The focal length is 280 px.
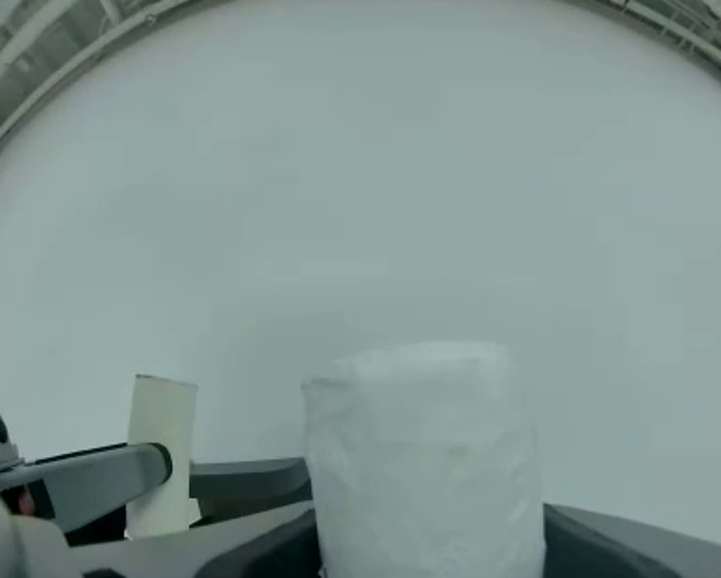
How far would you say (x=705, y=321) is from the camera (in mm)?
239

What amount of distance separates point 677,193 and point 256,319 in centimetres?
74.1

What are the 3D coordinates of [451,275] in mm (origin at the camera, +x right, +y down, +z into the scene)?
(102, -19, 316)

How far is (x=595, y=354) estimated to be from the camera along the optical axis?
256mm

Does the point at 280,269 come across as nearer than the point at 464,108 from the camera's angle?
Yes

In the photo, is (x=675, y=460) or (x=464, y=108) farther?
(x=464, y=108)

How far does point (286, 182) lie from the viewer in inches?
15.58

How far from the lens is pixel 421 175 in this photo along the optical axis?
14.67 inches

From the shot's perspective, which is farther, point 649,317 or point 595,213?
point 595,213

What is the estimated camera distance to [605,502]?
186mm

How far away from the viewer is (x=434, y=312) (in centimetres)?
30.3

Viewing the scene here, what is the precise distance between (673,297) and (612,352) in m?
0.175

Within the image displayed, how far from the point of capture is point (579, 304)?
0.924 ft

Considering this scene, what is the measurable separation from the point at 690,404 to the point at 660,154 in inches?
20.18

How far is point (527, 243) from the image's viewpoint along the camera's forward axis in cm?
31.9

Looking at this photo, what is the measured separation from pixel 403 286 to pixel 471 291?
0.079 m

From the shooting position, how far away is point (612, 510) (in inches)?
7.07

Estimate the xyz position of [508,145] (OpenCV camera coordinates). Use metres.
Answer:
(0.206, -0.230, 0.382)

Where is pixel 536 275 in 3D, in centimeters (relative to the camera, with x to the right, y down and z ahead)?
(21.0, -2.7, 30.3)

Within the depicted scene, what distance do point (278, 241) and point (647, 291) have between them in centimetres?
50.9

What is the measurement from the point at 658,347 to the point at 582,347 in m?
0.143
